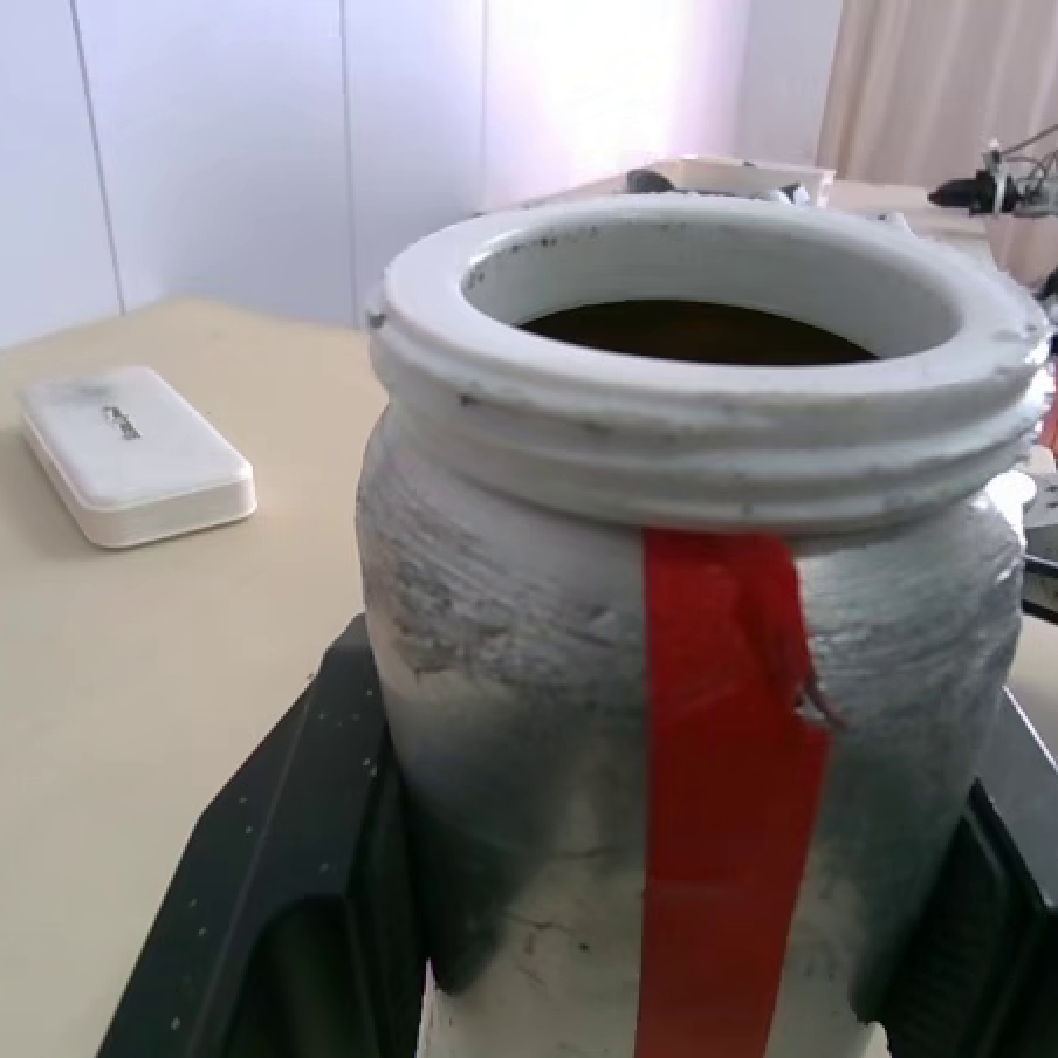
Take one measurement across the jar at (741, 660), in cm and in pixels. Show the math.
Real size ≈ 4.2 cm
Opposite edges: (378, 660), (1010, 660)
Apparent size = 1010 - 378 = 632 px
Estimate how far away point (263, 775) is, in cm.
6.5
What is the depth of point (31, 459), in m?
0.523
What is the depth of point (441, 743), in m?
0.061
